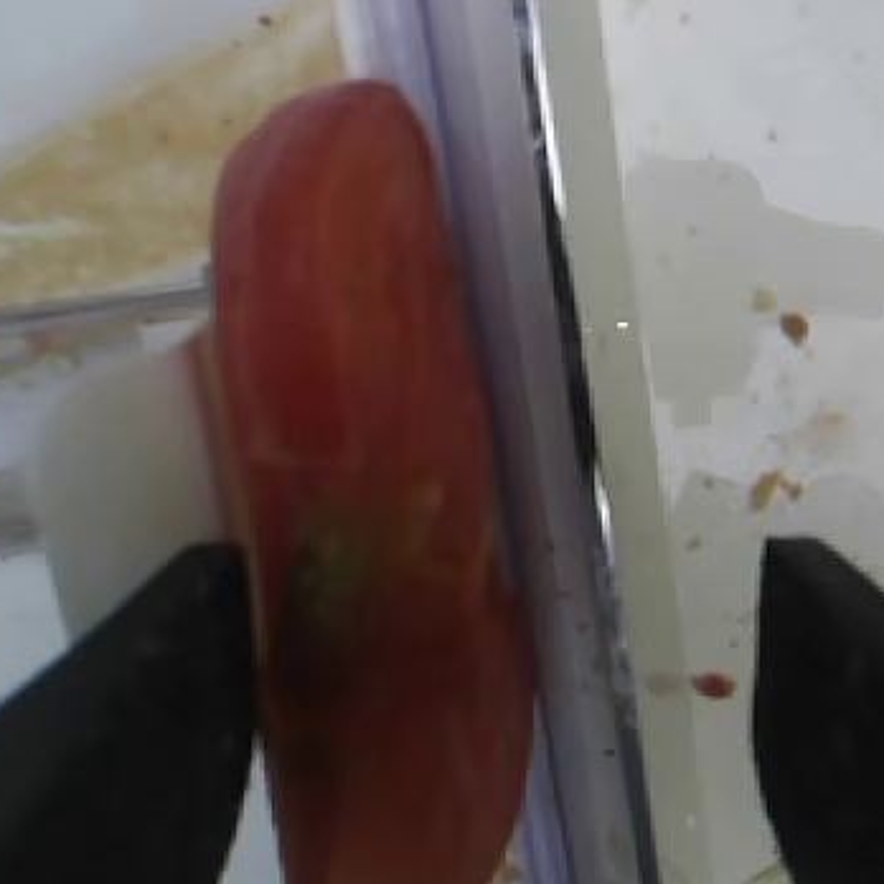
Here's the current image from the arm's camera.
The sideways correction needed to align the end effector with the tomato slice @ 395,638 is 0.4 in left.
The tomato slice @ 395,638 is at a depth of 4.9 in.
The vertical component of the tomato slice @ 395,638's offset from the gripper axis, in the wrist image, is 0.1 in down.
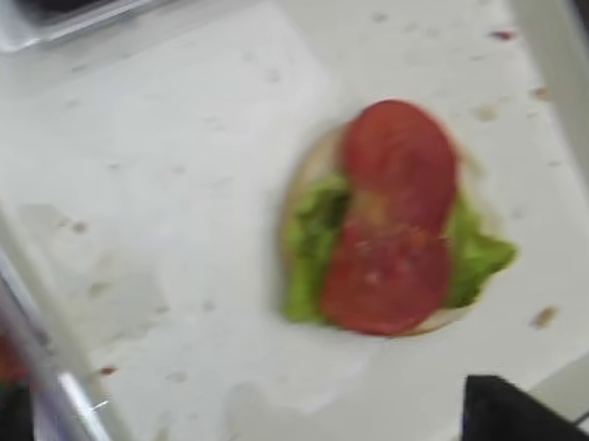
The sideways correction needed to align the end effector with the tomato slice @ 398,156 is 2.3 in right.
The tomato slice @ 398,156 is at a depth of 10.6 in.
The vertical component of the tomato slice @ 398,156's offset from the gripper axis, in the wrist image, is 0.4 in up.
